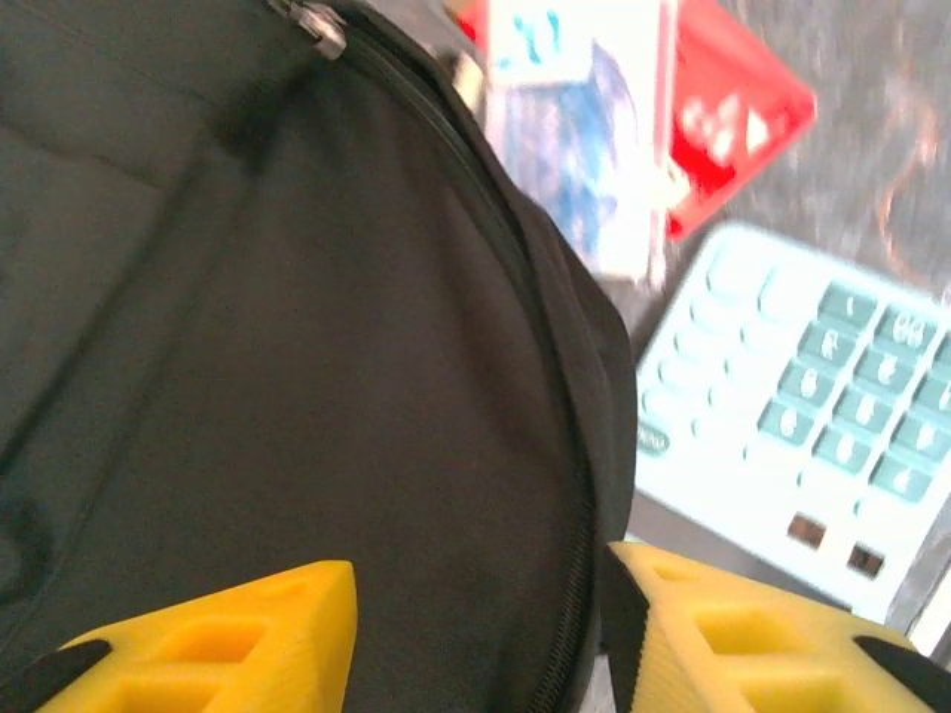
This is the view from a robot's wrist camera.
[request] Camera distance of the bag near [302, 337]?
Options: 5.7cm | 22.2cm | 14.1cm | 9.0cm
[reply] 22.2cm
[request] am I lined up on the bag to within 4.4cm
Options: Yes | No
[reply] No
